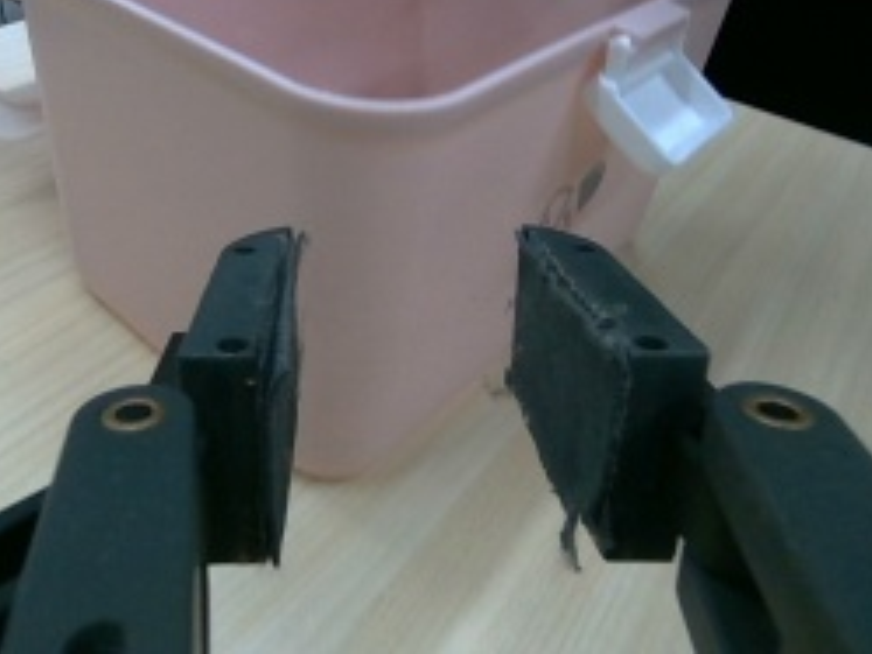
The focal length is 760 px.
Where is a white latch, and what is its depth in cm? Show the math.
Pixel: (663, 113)
Opposite edges: (624, 32), (688, 160)
Apparent size = sqrt((688 - 624)^2 + (160 - 32)^2) = 143 px
Actual size ≈ 3.9 cm
Distance = focal length * actual size / apparent size = 760 * 3.9 / 143 = 20.7 cm
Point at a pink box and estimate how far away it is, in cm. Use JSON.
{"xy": [323, 50], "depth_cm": 35.2}
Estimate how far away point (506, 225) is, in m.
0.210
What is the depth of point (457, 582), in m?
0.206
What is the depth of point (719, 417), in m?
0.068
